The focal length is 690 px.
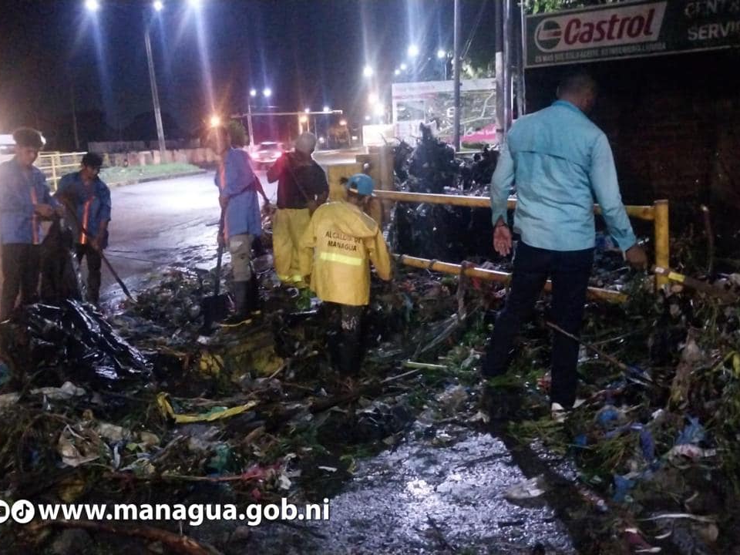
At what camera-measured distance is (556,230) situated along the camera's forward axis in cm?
374

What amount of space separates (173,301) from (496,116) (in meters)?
12.0

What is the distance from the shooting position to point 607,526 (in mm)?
2906

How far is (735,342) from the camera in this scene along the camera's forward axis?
3584 mm

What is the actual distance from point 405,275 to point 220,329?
186cm

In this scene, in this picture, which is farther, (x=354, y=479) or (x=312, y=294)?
(x=312, y=294)

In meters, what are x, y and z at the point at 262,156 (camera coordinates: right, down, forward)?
(-4.51, -5.06, 29.09)

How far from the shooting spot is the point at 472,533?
301cm

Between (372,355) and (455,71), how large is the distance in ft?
51.0

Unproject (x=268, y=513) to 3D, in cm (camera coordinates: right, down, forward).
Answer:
(-47, 109, 321)

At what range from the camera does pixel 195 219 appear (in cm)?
1513

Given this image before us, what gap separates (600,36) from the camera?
718 cm

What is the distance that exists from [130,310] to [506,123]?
31.3ft

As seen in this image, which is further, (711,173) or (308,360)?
(711,173)

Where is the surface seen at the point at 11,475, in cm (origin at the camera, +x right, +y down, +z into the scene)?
(-180, 100, 349)

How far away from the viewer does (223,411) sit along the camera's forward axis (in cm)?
439

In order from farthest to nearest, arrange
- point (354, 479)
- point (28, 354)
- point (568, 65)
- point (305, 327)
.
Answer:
point (568, 65), point (305, 327), point (28, 354), point (354, 479)

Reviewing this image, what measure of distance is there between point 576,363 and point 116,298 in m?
5.80

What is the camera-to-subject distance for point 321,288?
16.1ft

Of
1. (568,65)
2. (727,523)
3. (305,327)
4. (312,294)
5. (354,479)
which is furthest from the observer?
(568,65)

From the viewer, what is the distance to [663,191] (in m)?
7.26

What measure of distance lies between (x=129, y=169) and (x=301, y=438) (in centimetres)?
2907

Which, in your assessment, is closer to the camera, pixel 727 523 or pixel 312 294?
pixel 727 523
